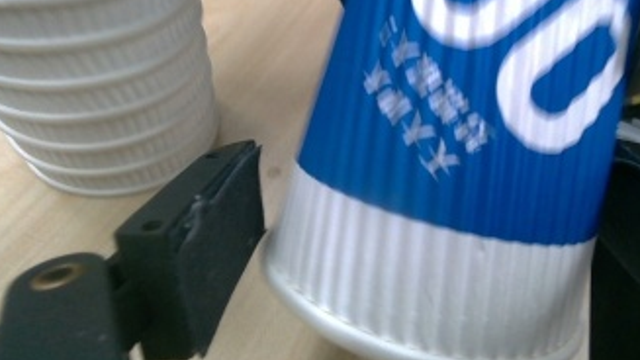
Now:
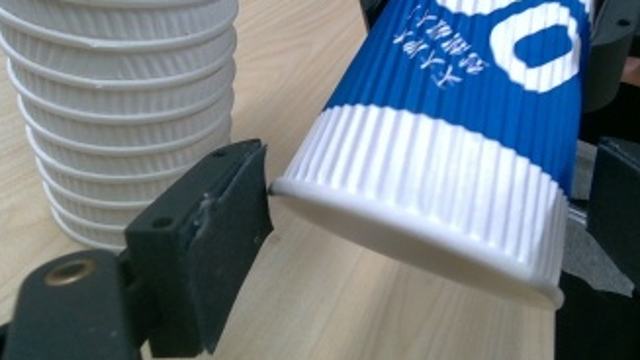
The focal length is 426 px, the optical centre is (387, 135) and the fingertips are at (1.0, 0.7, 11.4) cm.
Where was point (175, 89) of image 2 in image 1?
[123, 43]
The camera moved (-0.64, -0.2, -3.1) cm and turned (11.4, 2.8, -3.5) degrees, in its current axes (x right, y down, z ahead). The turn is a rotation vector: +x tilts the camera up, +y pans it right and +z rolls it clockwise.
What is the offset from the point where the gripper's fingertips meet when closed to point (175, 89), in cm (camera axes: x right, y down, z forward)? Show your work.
Match in image 1: (123, 43)
Lens distortion: small
With the camera's turn undone = (123, 43) rotated by (-11.4, -2.8, 3.5) degrees = (104, 111)
Parallax in x = 104 - 175 = -71 px
Pixels from centre = 104 - 387 = -283 px
Depth = (focal length × move right - pixels from centre × move ahead) / parallax = (426 × (-0.64) - (-283) × (-3.1)) / (-71) = (-272.64 - 877.3) / (-71) = -1149.94 / (-71) = 16.2 cm
Right of the camera = (x - centre x) × depth / focal length = (175 - 387) × 16.2 / 426 = -8.1 cm
Down from the camera = (y - centre y) × depth / focal length = (89 - 135) × 16.2 / 426 = -1.7 cm
From the fingertips = (right, down, depth) - fingertips = (-8.1, -1.7, 16.2) - (1.0, 0.7, 11.4) = (-9.1, -2.4, 4.8) cm
Between the fingers? no
